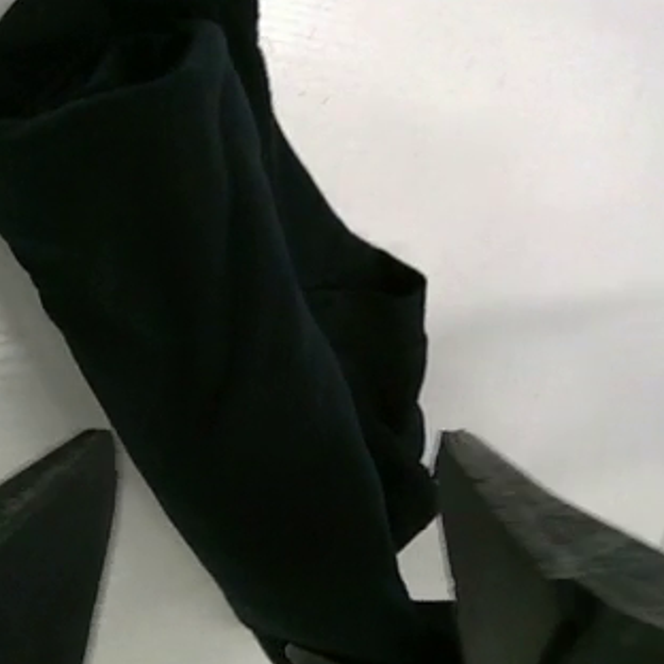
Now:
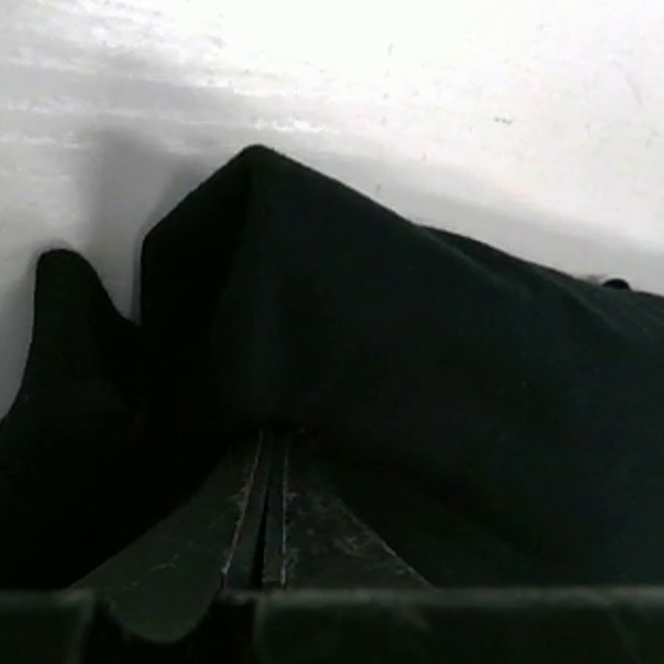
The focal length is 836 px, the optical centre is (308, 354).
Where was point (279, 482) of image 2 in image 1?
on the gripper
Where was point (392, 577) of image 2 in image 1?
on the gripper
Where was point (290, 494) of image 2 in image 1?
on the gripper
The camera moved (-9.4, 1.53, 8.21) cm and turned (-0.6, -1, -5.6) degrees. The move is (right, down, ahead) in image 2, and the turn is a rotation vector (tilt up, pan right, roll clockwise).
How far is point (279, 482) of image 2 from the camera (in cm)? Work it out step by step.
Same point in image 1: it moves with the camera, so can't triangulate
Depth: about 11.4 cm
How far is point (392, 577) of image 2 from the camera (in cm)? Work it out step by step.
Same point in image 1: it moves with the camera, so can't triangulate
Depth: about 8.1 cm
